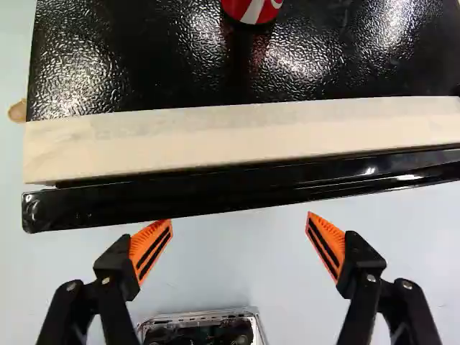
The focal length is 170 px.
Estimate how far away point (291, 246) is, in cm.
93.7
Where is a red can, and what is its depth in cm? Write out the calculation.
Location: (246, 11)
Edges: (226, 12), (277, 12)
Size in pixels = 277 - 226 = 51 px
Actual size ≈ 4.9 cm
Distance = focal length × actual size / size in pixels = 170 × 4.9 / 51 = 16.3 cm
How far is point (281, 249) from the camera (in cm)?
93.1
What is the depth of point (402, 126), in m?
0.16
